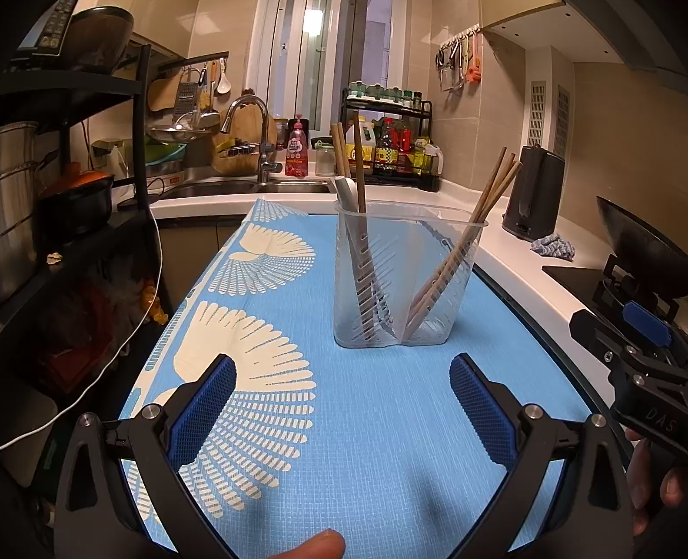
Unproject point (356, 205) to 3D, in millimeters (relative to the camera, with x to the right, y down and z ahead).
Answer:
(10, -64, 224)

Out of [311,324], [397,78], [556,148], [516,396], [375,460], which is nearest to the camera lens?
[375,460]

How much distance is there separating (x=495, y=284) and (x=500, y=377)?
22.9 centimetres

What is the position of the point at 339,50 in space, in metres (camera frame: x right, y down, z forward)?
(-0.024, -1.142, 0.971)

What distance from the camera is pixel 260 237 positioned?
1.707ft

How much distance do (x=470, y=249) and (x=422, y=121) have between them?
1114 mm

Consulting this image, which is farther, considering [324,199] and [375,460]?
[324,199]

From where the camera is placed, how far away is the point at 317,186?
3.456ft

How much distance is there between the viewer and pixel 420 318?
0.285 meters

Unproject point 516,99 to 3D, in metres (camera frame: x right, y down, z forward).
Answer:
(0.634, -0.664, 0.662)

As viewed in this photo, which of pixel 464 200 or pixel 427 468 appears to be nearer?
pixel 427 468

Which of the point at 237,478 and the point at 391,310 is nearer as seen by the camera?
the point at 237,478

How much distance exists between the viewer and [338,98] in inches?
43.11

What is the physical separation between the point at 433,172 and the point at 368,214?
2.986 feet

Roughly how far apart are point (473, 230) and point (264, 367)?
25.0 cm

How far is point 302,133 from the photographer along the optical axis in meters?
1.029

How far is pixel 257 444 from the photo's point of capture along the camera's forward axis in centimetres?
17.9

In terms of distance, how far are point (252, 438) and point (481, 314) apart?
0.346 meters

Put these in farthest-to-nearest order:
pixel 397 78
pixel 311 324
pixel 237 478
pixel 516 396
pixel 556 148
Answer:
pixel 397 78
pixel 556 148
pixel 311 324
pixel 516 396
pixel 237 478

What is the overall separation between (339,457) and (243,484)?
0.079 metres

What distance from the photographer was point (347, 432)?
0.656 feet

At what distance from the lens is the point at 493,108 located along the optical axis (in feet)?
2.251

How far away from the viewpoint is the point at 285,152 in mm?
1094
